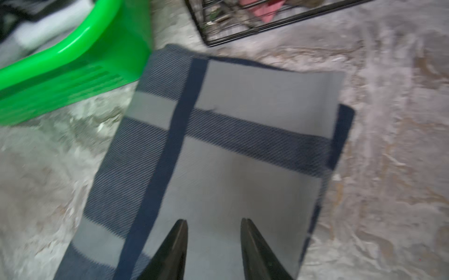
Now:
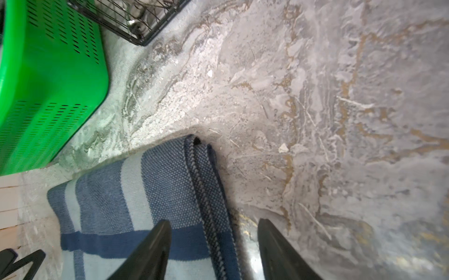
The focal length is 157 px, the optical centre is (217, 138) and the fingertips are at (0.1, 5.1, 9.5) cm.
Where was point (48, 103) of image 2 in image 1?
[94, 65]
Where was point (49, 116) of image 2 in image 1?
[79, 78]
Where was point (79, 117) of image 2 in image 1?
[104, 87]
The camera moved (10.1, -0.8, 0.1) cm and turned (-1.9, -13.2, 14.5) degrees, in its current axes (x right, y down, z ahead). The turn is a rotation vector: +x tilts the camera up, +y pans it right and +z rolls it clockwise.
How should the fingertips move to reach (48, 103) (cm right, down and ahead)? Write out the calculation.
In image 1: (94, 65)
Lens distortion: small
Corrected for the turn = (94, 65) rotated by (1.9, 13.2, -14.5) degrees = (131, 94)
Disparity in x = 131 - 48 = 83 px
Pixels from centre = 131 - 217 = -86 px
Depth = (focal length · move right - pixels from centre · move ahead) / disparity = (157 · 10.1 - (-86) · 0.1) / 83 = (1585.7 - (-8.6)) / 83 = 1594.3 / 83 = 19.2 cm
Right of the camera ≈ -20.8 cm
Down from the camera ≈ -4.0 cm
From the fingertips = (right, down, depth) - fingertips = (-20.8, -4.0, 19.2) - (0.1, 5.1, 9.5) = (-20.9, -9.1, 9.7) cm
Between the fingers? no
